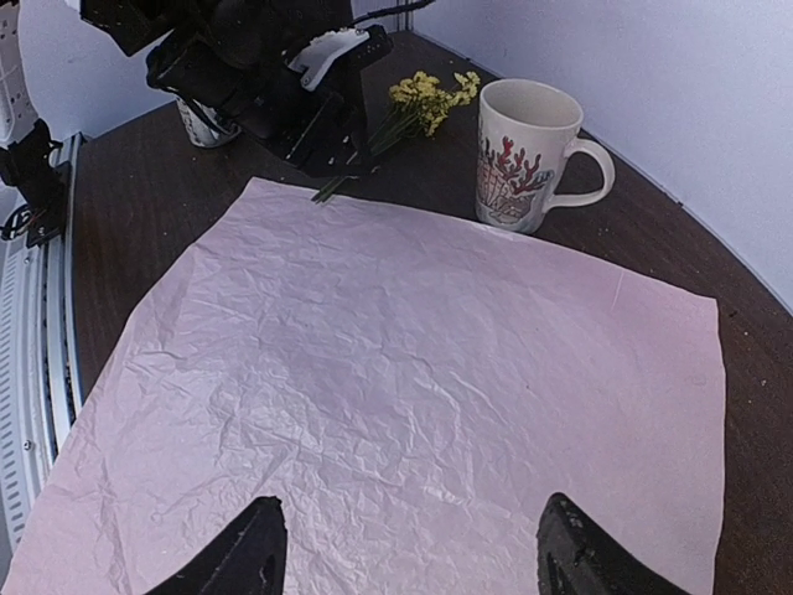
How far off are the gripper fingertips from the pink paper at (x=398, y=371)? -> 23.9 centimeters
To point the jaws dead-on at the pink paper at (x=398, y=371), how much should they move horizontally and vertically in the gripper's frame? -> 0.6 centimeters to the left, 10.1 centimeters down
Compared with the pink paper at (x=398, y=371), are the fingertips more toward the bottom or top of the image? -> bottom
